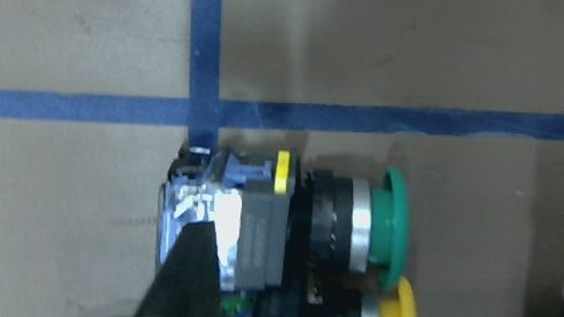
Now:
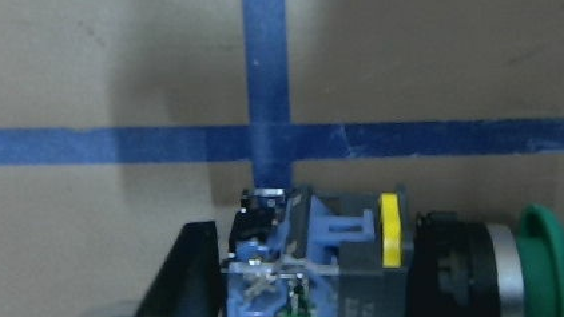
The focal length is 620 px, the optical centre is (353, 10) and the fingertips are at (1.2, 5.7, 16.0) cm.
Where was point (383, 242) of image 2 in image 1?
[275, 179]
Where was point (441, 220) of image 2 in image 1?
[321, 173]
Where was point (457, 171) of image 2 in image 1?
[338, 143]
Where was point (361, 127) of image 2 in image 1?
[269, 105]
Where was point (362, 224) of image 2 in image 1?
[263, 169]
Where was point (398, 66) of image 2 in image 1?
[297, 62]
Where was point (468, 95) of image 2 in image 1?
[346, 86]
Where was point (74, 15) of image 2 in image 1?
[71, 10]
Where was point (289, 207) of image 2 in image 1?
[212, 159]
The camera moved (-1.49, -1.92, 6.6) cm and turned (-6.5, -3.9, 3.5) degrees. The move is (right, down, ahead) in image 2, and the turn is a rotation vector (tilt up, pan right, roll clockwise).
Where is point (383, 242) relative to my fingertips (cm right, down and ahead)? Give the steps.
Match in image 1: (275, 179)
Lens distortion: small
With the camera's turn undone = (275, 179) rotated by (6.5, 3.9, -3.5) degrees = (327, 108)
Parallax in y = 108 − 242 = -134 px
Pixels from centre = 108 − 10 = 98 px
Depth = (focal length × move down − pixels from centre × move ahead) ÷ parallax = (620 × (-1.92) − 98 × 6.6) ÷ (-134) = (-1190.4 − 646.8) ÷ (-134) = -1837.2 ÷ (-134) = 13.7 cm
Right of the camera = (x − centre x) × depth ÷ focal length = (383 − 353) × 13.7 ÷ 620 = 0.7 cm
Down from the camera = (y − centre y) × depth ÷ focal length = (242 − 10) × 13.7 ÷ 620 = 5.1 cm
Offset = (right, down, depth) − fingertips = (0.7, 5.1, 13.7) − (1.2, 5.7, 16.0) = (-0.5, -0.6, -2.3) cm
Would closing now pinch that exact spot? yes
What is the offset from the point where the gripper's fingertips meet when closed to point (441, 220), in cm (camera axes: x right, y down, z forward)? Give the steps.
Match in image 1: (321, 173)
Lens distortion: small
With the camera's turn undone = (321, 173) rotated by (6.5, 3.9, -3.5) degrees = (371, 100)
Parallax in y = 100 − 220 = -120 px
Pixels from centre = 100 − 10 = 90 px
Depth = (focal length × move down − pixels from centre × move ahead) ÷ parallax = (620 × (-1.92) − 90 × 6.6) ÷ (-120) = (-1190.4 − 594) ÷ (-120) = -1784.4 ÷ (-120) = 14.9 cm
Right of the camera = (x − centre x) × depth ÷ focal length = (441 − 353) × 14.9 ÷ 620 = 2.1 cm
Down from the camera = (y − centre y) × depth ÷ focal length = (220 − 10) × 14.9 ÷ 620 = 5.0 cm
Offset = (right, down, depth) − fingertips = (2.1, 5.0, 14.9) − (1.2, 5.7, 16.0) = (0.9, -0.7, -1.1) cm
Would closing now pinch that exact spot? yes
